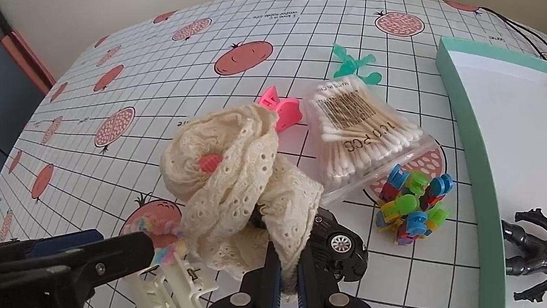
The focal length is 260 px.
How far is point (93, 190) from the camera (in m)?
0.226
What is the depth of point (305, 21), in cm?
29.3
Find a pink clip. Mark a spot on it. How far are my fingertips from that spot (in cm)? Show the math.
Where the fingertips would meet: pixel (287, 251), depth ≈ 12.9 cm
Pink clip: pixel (289, 112), depth ≈ 19.5 cm
Forward = object depth - fingertip depth = 19.5 - 12.9 = 6.6 cm
Right of the fingertips ≈ 0.2 cm
Down from the fingertips ≈ -8.9 cm
Straight-line distance = sqrt(forward^2 + right^2 + down^2) = sqrt(6.6^2 + 0.2^2 + (-8.9)^2) = 11.1 cm
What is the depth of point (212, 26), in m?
0.347
